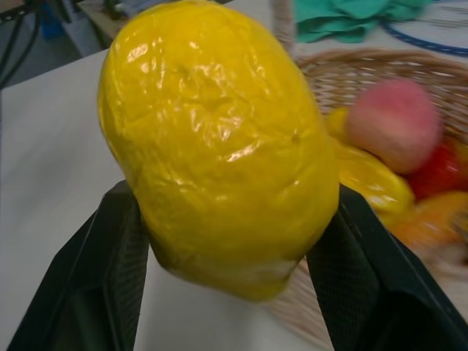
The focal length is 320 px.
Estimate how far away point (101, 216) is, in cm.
6.7
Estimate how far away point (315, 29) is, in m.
0.521
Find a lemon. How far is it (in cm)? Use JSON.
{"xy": [219, 141], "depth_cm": 6.0}
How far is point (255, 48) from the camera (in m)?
0.066
